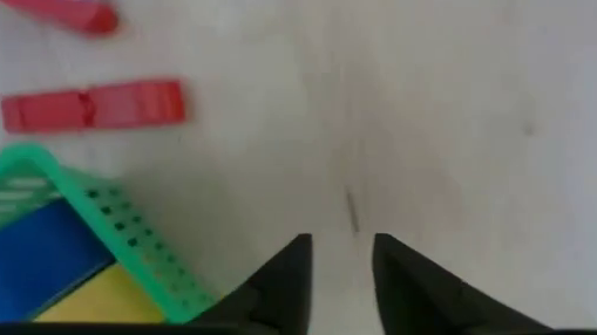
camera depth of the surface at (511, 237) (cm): 17.9
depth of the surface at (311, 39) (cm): 17.0
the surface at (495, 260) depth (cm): 17.9
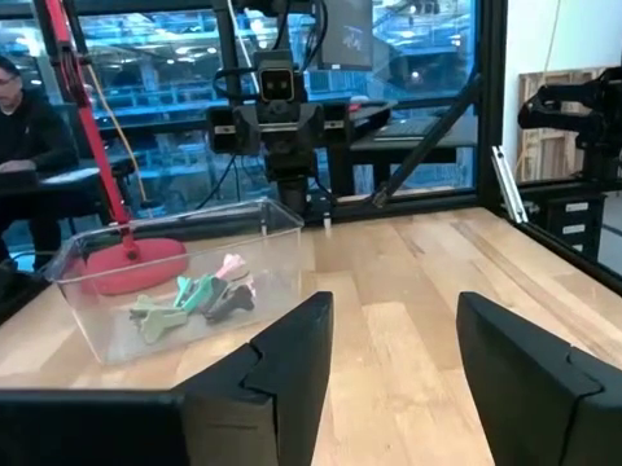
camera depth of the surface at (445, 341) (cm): 39.5
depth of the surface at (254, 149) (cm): 55.9
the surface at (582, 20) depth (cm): 300.6
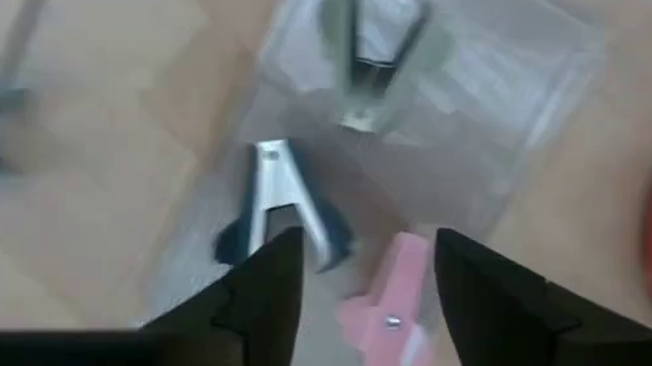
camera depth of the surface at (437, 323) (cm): 18.6
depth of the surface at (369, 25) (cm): 16.9
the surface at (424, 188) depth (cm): 17.8
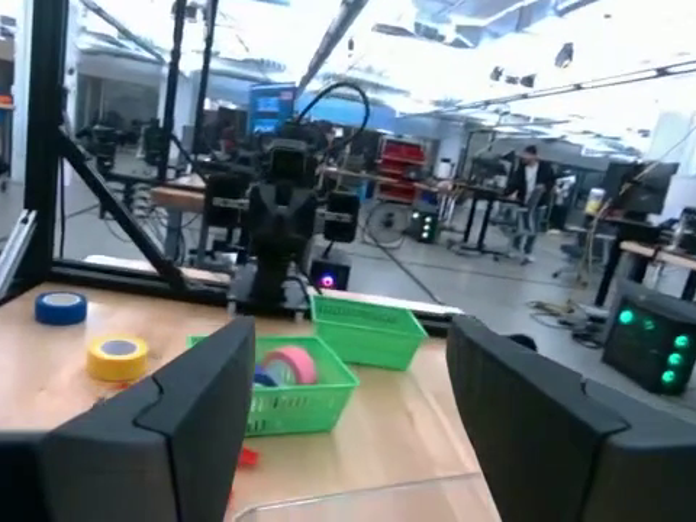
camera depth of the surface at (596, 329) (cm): 376.6
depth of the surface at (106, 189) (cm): 67.7
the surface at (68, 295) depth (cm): 59.8
